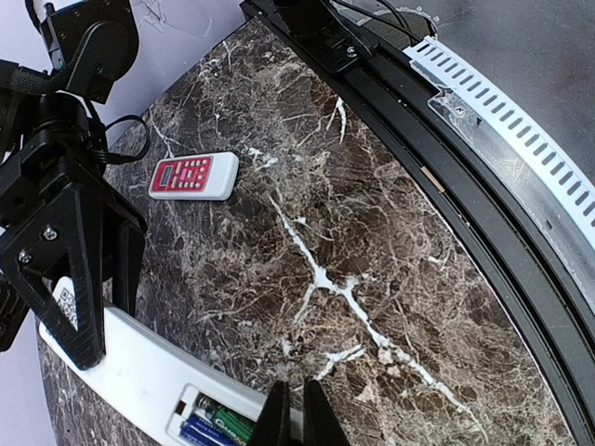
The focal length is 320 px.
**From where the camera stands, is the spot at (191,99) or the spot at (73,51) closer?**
the spot at (73,51)

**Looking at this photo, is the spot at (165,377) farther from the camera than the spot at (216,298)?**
no

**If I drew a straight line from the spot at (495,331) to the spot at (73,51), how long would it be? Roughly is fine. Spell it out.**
thirty-five centimetres

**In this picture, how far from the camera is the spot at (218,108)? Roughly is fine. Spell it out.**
forty centimetres

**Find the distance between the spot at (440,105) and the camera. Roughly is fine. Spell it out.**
twenty-six centimetres

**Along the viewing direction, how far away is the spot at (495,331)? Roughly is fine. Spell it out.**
nineteen centimetres

